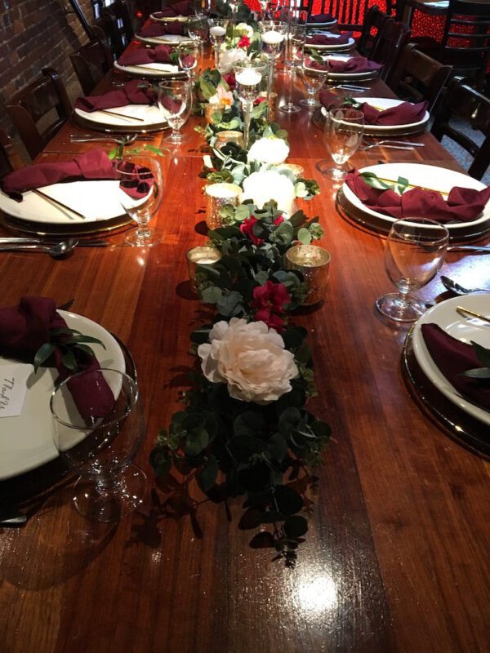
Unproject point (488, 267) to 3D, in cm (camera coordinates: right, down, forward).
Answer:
(47, -11, 95)

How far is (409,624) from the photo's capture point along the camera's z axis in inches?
18.3

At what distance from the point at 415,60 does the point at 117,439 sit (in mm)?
2172

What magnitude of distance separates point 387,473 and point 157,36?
8.71 ft

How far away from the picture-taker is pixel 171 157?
1371 mm

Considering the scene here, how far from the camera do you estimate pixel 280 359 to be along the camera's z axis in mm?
525

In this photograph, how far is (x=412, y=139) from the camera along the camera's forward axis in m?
1.52

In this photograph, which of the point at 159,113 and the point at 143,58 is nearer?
the point at 159,113

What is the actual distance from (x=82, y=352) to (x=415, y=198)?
29.1 inches

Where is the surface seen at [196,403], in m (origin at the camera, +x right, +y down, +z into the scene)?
(-0.06, 0.09, 0.58)

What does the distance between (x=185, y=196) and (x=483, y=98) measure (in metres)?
0.99

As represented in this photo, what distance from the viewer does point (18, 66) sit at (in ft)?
11.1

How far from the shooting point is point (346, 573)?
499 millimetres

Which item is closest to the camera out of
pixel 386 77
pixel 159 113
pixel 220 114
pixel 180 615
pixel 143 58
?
pixel 180 615

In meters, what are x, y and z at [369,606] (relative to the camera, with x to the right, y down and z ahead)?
(0.12, 0.27, 0.47)

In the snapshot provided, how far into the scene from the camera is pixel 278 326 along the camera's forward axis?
0.64 meters

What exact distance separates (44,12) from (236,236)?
4109 mm

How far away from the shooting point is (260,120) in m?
1.31

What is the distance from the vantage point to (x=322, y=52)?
8.05ft

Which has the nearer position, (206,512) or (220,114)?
(206,512)

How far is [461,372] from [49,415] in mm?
530

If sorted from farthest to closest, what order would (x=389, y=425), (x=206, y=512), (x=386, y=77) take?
(x=386, y=77) → (x=389, y=425) → (x=206, y=512)

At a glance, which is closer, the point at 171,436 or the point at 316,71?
the point at 171,436
